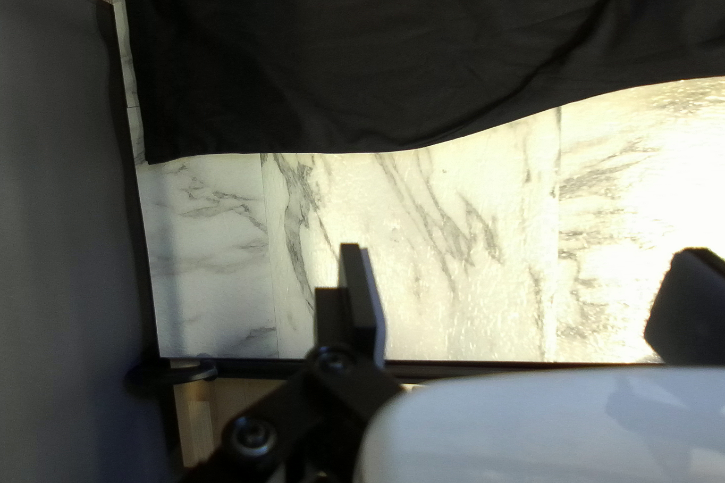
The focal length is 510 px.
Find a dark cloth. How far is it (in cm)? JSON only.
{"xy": [295, 75], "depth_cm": 54.1}
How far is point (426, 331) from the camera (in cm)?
56.8
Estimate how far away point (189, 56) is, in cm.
56.3
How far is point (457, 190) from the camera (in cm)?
53.0
